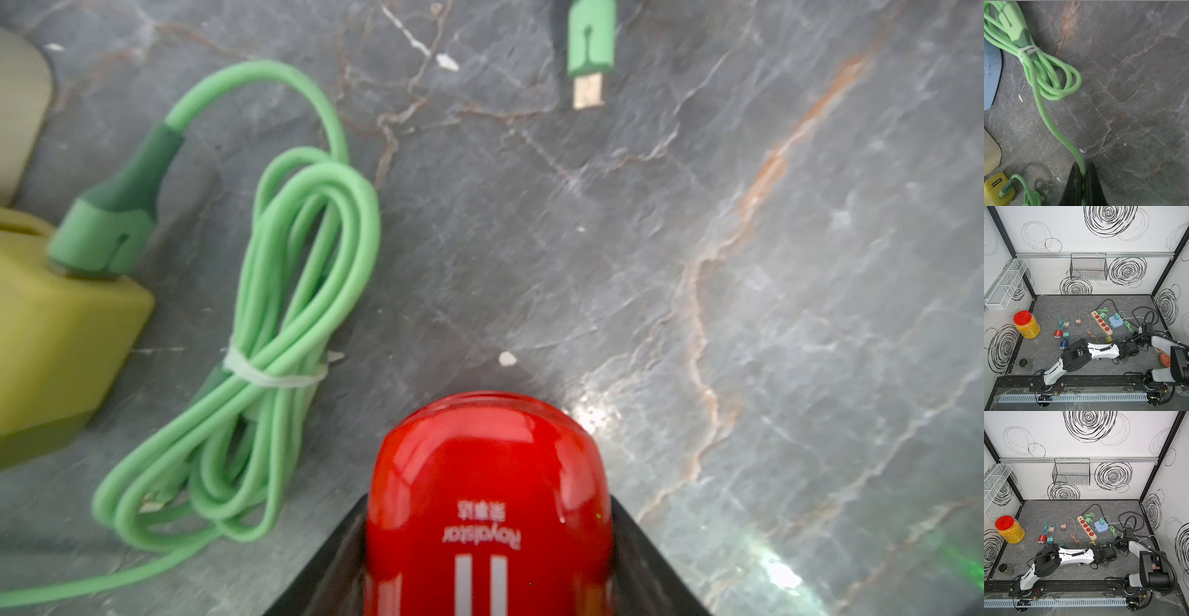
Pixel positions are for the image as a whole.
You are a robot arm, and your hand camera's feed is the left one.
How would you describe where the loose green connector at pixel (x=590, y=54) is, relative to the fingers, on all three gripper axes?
Move 2.7cm right, 10.3cm up and 4.5cm forward.
